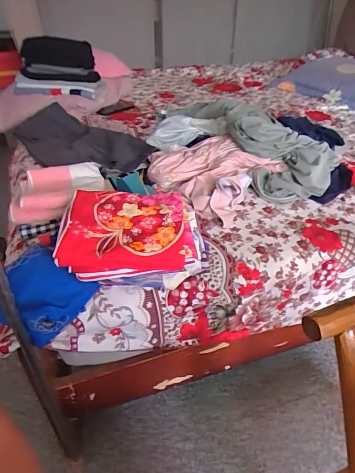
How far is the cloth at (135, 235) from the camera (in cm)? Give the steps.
Endpoints: (57, 235), (200, 235)
Physical size ≈ 26.3 cm
Size in the image = 200 − 57 = 143 px
Focal length ≈ 330 px
Distance = focal length × physical size ÷ size in the image = 330 × 26.3 ÷ 143 = 60.7 cm
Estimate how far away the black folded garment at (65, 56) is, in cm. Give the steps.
Endpoints: (20, 56), (94, 60)
Physical size ≈ 26.5 cm
Size in the image = √((94 − 20)² + (60 − 56)²) = 74 px
Distance = focal length × physical size ÷ size in the image = 330 × 26.5 ÷ 74 = 118.2 cm
